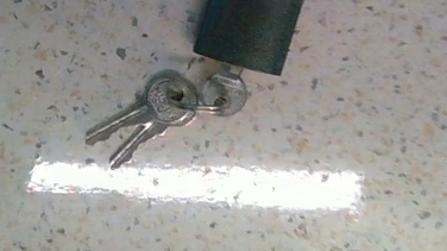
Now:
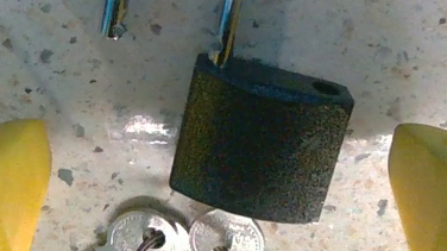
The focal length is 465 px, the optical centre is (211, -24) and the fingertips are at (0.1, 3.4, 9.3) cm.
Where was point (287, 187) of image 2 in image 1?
[265, 48]
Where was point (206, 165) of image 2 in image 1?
[219, 34]
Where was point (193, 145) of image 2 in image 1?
[211, 22]
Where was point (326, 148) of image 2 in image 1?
[288, 25]
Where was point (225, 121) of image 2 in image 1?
[233, 7]
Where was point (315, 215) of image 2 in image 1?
[279, 70]
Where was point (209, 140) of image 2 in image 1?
[222, 19]
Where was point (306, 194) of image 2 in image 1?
[275, 54]
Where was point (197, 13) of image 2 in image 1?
out of view
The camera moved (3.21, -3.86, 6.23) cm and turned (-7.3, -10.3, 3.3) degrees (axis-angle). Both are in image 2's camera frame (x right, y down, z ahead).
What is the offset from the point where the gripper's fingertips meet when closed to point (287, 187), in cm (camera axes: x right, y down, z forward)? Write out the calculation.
Same point in image 1: (265, 48)
Lens distortion: small
Without the rotation = (265, 48) rotated by (7.3, 10.3, -3.3) degrees = (354, -16)
Parallax in y = -16 − 187 = -203 px
Pixels from centre = -16 − (-24) = 8 px
Depth = (focal length × move down − pixels from centre × move ahead) / parallax = (465 × (-3.86) − 8 × 6.23) / (-203) = (-1794.9 − 49.84) / (-203) = -1844.74 / (-203) = 9.1 cm
Right of the camera = (x − centre x) × depth / focal length = (287 − 211) × 9.1 / 465 = 1.5 cm
Down from the camera = (y − centre y) × depth / focal length = (187 − (-24)) × 9.1 / 465 = 4.1 cm
From the fingertips = (right, down, depth) − fingertips = (1.5, 4.1, 9.1) − (0.1, 3.4, 9.3) = (1.4, 0.7, -0.2) cm
Would closing now pinch that exact spot? yes
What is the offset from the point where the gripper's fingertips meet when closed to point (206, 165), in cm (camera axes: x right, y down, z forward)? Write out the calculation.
Same point in image 1: (219, 34)
Lens distortion: small
Without the rotation = (219, 34) rotated by (7.3, 10.3, -3.3) degrees = (305, -28)
Parallax in y = -28 − 165 = -193 px
Pixels from centre = -28 − (-24) = -4 px
Depth = (focal length × move down − pixels from centre × move ahead) / parallax = (465 × (-3.86) − (-4) × 6.23) / (-193) = (-1794.9 − (-24.92)) / (-193) = -1769.98 / (-193) = 9.2 cm
Right of the camera = (x − centre x) × depth / focal length = (206 − 211) × 9.2 / 465 = -0.1 cm
Down from the camera = (y − centre y) × depth / focal length = (165 − (-24)) × 9.2 / 465 = 3.7 cm
From the fingertips = (right, down, depth) − fingertips = (-0.1, 3.7, 9.2) − (0.1, 3.4, 9.3) = (-0.2, 0.3, -0.1) cm
Would closing now pinch that exact spot? yes
